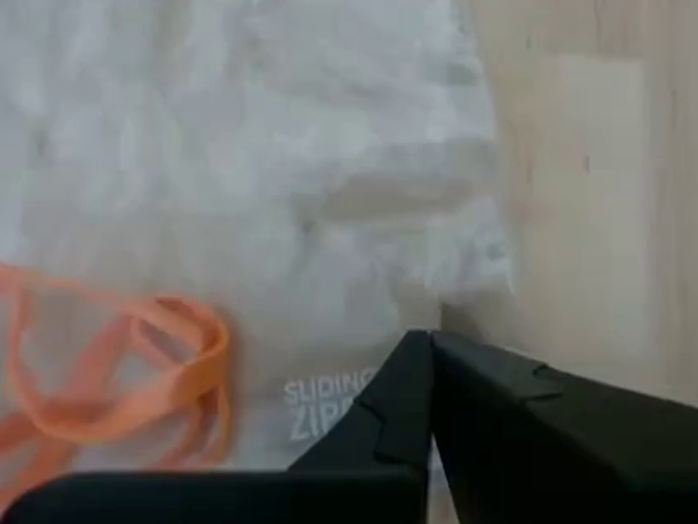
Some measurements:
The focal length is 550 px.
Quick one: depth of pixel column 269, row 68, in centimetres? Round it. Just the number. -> 11
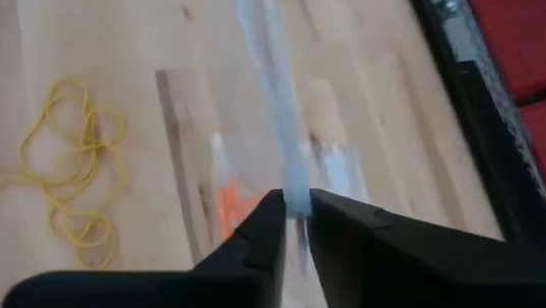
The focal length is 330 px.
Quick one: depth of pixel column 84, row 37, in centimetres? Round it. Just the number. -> 25
